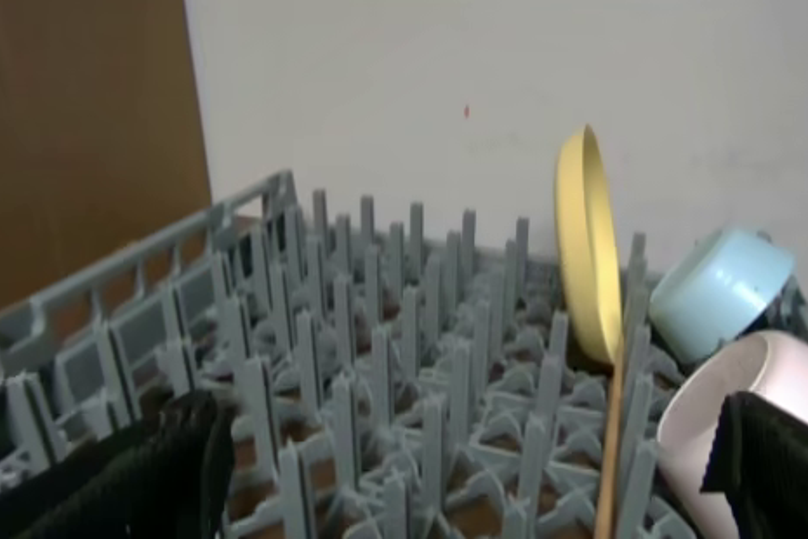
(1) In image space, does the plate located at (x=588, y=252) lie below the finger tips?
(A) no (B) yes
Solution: A
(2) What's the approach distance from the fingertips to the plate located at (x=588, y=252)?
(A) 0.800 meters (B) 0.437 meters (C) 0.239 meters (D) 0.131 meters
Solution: C
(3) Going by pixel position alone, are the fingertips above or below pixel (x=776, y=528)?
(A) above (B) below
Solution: A
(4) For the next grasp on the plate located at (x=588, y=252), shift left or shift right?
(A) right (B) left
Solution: A
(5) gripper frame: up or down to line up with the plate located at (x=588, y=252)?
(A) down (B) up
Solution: A
